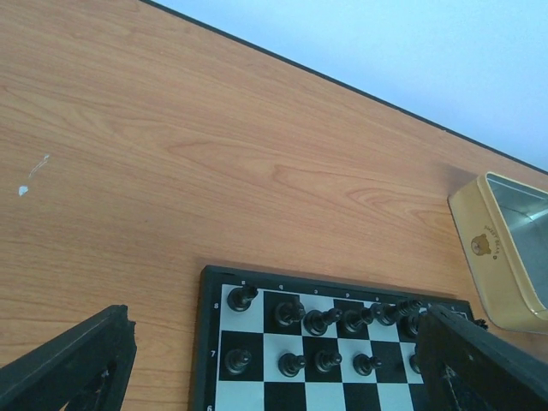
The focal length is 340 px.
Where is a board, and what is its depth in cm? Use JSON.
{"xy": [392, 387], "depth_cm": 26.1}
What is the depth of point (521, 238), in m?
0.481
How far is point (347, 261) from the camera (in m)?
0.328
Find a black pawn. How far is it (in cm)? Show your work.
Location: (241, 297)
Edge pixels: (232, 290), (250, 302)
Apparent size = √((250 - 232)² + (302 - 290)²) = 22 px
True size ≈ 1.6 cm
Depth = focal length × true size / apparent size = 340 × 1.6 / 22 = 24.7 cm
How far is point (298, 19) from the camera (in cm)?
44.8
